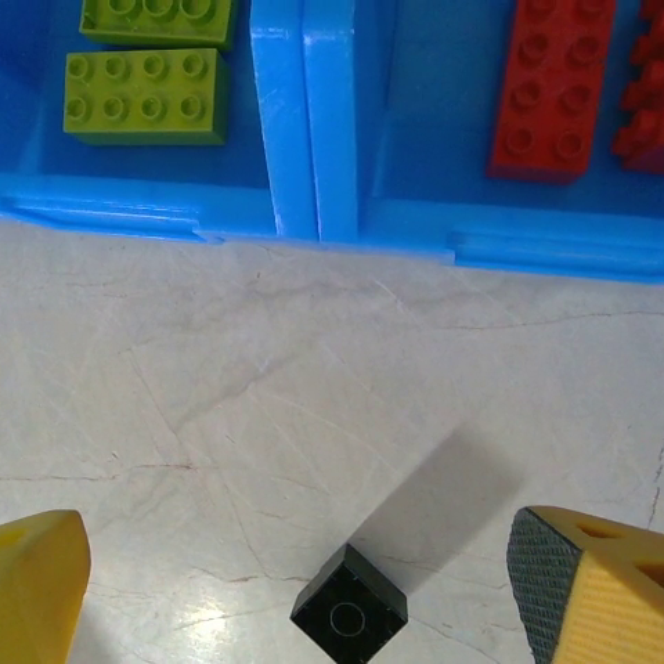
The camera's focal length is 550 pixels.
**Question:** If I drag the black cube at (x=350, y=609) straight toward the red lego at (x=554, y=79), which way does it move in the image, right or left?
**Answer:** right

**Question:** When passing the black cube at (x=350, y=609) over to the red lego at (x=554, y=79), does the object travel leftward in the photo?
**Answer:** no

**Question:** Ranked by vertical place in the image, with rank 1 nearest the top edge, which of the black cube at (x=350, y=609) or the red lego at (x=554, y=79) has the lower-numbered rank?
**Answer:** the red lego

